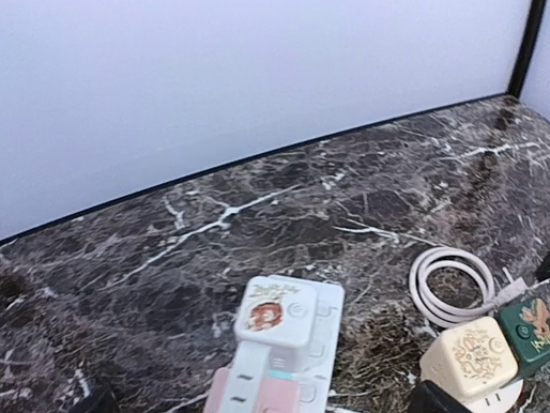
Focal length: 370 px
The distance between the camera and the surface at (x=1, y=57) comes out to 322 millimetres.
The scene depth at the strip at (x=322, y=355) is 298 millimetres.
Along the depth axis, the surface at (x=415, y=65) lies beyond the surface at (x=154, y=92) by 169 millimetres.
